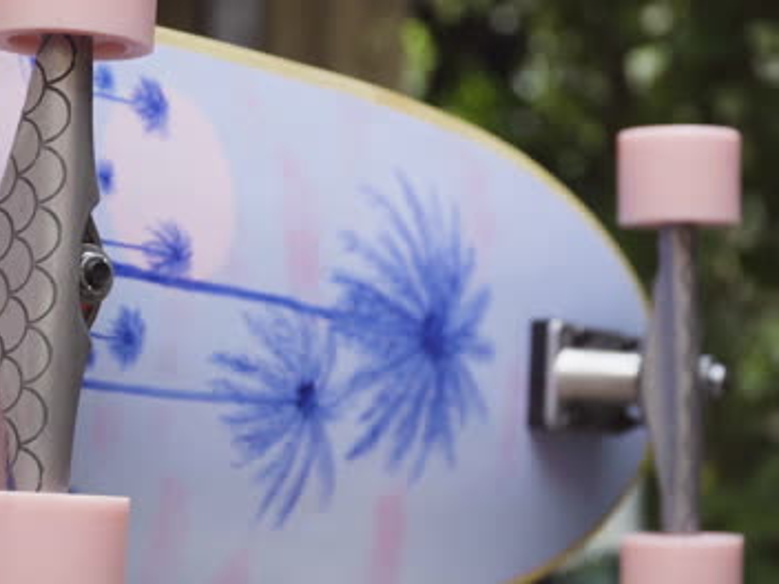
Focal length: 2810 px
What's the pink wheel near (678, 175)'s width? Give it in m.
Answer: Something like 0.05 m.
